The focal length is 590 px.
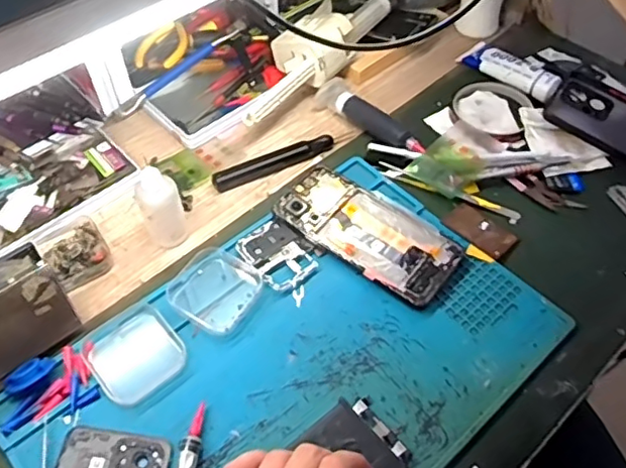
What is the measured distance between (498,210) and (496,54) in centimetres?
21.2

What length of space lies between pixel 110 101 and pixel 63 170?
0.09 meters

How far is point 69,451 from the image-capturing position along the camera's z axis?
0.40m

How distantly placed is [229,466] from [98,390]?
5.28 inches

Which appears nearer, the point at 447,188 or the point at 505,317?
the point at 505,317

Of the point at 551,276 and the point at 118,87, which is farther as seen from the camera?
the point at 118,87

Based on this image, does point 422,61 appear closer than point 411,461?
No

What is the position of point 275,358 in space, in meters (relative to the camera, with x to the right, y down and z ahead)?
(-0.029, 0.095, 0.450)

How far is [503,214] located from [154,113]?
14.09 inches

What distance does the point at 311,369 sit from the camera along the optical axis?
0.45 m

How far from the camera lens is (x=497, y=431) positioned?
1.371 feet

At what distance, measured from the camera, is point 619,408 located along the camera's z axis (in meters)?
1.22

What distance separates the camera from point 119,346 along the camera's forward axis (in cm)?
44.8

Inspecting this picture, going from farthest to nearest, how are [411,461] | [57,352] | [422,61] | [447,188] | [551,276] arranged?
[422,61], [447,188], [551,276], [57,352], [411,461]

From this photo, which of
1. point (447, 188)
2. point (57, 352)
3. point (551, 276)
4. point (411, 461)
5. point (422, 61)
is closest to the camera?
point (411, 461)

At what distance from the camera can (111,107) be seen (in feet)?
1.97

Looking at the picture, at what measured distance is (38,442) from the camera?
1.338ft

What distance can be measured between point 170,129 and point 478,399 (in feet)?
1.26

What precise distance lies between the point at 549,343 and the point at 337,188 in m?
0.22

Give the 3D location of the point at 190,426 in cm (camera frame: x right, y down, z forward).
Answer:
(-8.6, 13.5, 41.6)

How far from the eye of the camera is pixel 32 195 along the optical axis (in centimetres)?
55.0

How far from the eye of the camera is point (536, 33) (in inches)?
26.87

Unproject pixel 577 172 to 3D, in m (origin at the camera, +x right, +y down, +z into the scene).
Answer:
(0.253, -0.058, 0.568)
